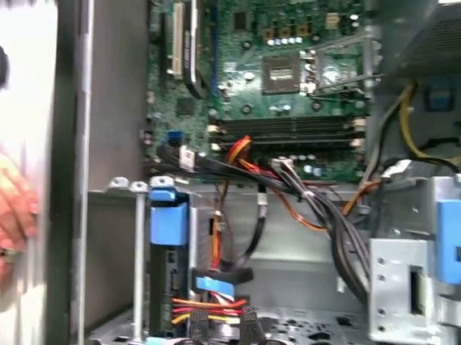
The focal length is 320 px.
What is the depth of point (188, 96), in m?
0.38
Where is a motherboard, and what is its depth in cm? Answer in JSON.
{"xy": [274, 72], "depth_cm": 35.2}
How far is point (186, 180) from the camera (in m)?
0.31
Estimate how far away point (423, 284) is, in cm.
18.4
